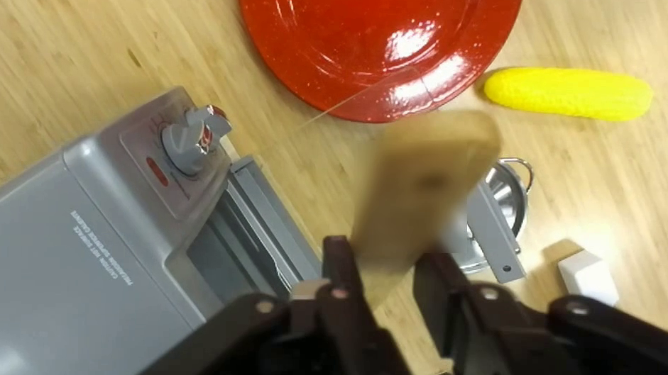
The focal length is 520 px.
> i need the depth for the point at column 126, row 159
11.1 inches
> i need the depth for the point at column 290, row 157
20.8 inches
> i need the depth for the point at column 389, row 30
19.9 inches
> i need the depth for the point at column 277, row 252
18.0 inches
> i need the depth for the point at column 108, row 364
11.2 inches
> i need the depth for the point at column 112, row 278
10.8 inches
